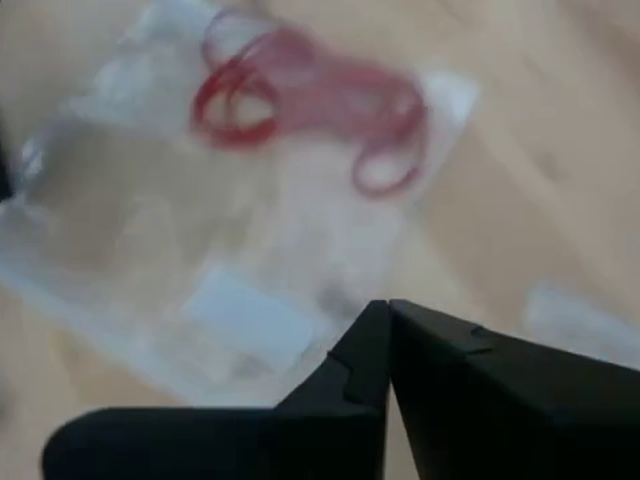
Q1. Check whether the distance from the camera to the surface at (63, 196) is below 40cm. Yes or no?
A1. Yes.

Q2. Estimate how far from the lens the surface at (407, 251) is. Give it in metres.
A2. Approximately 0.152m.

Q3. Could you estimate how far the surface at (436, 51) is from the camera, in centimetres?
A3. Approximately 18.7cm.

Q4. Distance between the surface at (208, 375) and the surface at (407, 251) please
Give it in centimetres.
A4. roughly 7.9cm

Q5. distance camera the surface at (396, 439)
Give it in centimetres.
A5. 12.9cm, roughly.

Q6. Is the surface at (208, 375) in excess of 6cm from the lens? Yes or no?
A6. Yes.

